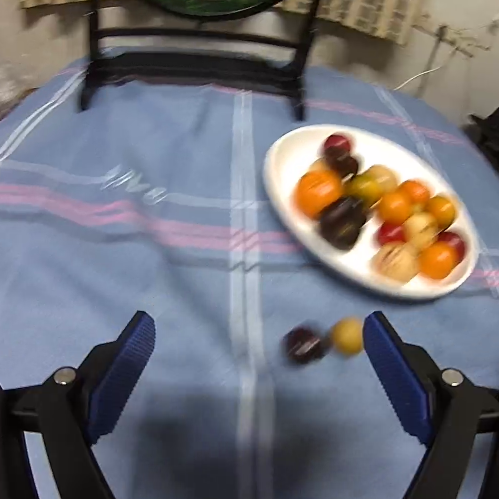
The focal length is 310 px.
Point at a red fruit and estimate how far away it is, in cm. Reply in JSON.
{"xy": [450, 237], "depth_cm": 27.3}
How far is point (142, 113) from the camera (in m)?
0.378
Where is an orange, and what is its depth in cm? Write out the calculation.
Position in the image: (317, 190)
Endpoints: (297, 208), (335, 173)
Size in pixels = sqrt((335 - 297)**2 + (208 - 173)**2) = 52 px
Physical size ~ 5.0 cm
Depth = focal length * physical size / size in pixels = 310 * 5.0 / 52 = 29.8 cm
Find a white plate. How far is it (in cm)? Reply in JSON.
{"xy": [295, 152], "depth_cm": 34.6}
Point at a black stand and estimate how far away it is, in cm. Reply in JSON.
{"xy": [248, 73], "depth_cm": 45.3}
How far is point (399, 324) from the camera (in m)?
0.240
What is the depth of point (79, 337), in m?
0.181
